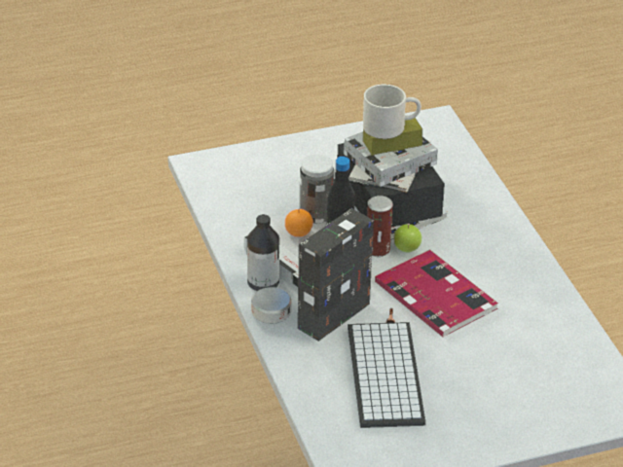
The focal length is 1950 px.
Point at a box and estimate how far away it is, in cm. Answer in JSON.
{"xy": [335, 273], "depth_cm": 397.0}
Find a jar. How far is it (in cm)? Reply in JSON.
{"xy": [315, 186], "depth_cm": 427.8}
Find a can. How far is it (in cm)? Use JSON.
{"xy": [381, 224], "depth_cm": 419.8}
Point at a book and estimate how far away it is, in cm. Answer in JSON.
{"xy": [436, 293], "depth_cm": 414.1}
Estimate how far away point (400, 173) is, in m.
4.275
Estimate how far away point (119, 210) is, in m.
5.541
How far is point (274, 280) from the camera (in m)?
4.153
